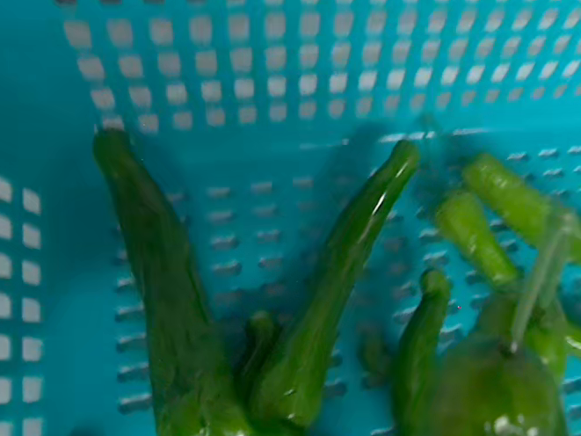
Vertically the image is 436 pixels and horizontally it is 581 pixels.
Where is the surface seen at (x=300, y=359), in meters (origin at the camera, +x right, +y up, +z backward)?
(0.006, -0.041, -0.196)

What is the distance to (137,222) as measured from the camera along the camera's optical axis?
207 millimetres

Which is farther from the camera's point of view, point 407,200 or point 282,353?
point 407,200

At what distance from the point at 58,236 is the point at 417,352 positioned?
0.399 feet

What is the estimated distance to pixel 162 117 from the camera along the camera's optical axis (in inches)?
8.58

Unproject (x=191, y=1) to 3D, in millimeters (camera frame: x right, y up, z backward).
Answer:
(-25, 57, -177)

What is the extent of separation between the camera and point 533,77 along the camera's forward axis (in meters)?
0.216

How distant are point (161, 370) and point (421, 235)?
0.322ft

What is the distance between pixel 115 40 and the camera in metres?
0.187

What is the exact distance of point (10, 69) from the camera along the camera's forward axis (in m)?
0.189

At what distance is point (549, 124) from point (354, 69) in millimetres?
97

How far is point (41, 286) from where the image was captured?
213 mm

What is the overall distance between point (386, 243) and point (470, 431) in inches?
6.03

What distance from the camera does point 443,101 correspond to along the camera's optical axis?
22.3 centimetres

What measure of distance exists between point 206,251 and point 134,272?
2.7 centimetres

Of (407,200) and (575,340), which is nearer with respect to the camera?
(575,340)

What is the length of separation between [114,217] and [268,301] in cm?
5.8

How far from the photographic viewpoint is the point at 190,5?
177mm

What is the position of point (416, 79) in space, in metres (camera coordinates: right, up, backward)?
(0.047, 0.048, -0.212)

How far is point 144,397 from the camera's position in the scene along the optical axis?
215 millimetres
